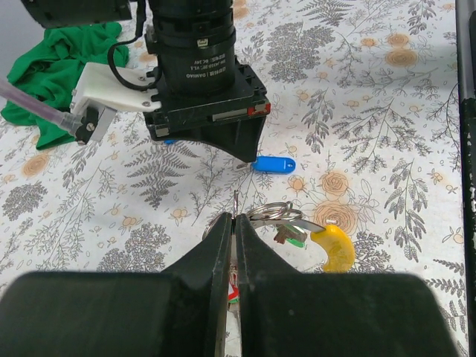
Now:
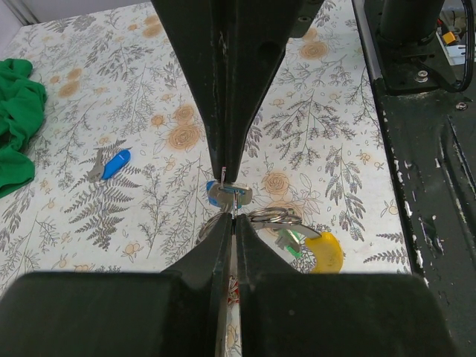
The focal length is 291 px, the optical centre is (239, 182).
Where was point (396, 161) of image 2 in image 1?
[472, 189]
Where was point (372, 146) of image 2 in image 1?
[448, 168]
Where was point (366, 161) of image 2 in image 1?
[437, 181]
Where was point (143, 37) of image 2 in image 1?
hidden
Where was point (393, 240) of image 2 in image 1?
[451, 269]
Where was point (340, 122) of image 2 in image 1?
[416, 136]
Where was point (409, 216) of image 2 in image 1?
[474, 249]
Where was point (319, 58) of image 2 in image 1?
[406, 67]
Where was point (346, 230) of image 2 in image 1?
[400, 246]
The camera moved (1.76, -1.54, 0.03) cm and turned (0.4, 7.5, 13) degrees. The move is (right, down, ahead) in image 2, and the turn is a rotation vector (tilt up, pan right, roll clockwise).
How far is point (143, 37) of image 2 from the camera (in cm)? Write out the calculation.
Match in image 1: hidden, so can't triangulate
Depth by eye ≈ 52.1 cm
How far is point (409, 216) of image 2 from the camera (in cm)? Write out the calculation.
Match in image 1: (474, 249)
Lens distortion: small
With the camera's turn undone = (474, 249) rotated by (-0.4, -7.5, -13) degrees = (425, 199)
Shift in y = 199 − 216 = -17 px
Pixels from centre = 199 − 182 = 17 px
Depth = (focal length × move down − pixels from centre × move ahead) / shift = (291 × (-1.54) − 17 × 0.03) / (-17) = (-448.14 − 0.51) / (-17) = -448.65 / (-17) = 26.4 cm
